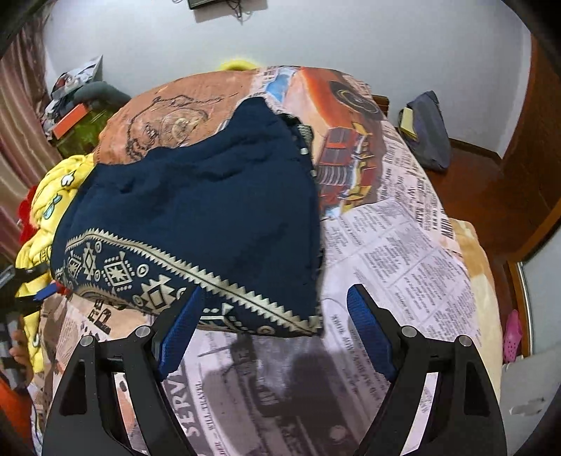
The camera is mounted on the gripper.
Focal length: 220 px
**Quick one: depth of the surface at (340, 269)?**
Looks like 18.3 centimetres.

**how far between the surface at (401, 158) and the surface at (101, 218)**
About 43.9 centimetres apart.

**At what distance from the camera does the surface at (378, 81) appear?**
Approximately 92.4 centimetres.

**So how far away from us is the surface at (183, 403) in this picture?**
Roughly 11.7 centimetres from the viewpoint.

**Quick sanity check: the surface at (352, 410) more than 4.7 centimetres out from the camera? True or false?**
true

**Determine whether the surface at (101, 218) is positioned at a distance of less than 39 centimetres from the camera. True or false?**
true

